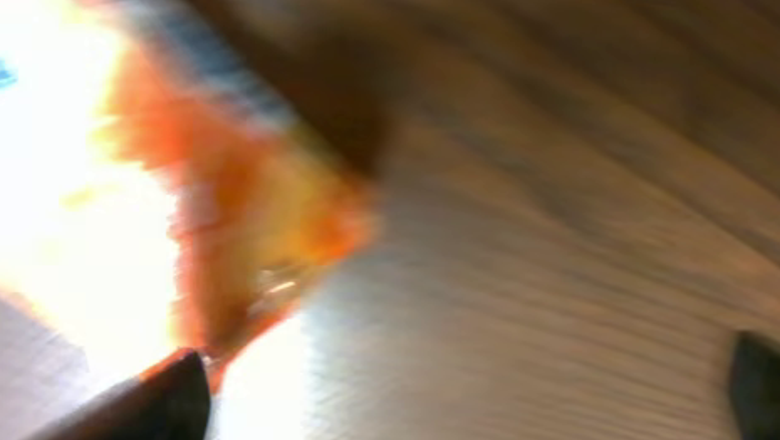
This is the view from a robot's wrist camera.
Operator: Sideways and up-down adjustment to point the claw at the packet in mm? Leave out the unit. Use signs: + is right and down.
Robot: [-53, -31]
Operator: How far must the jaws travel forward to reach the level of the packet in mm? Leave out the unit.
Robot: 10
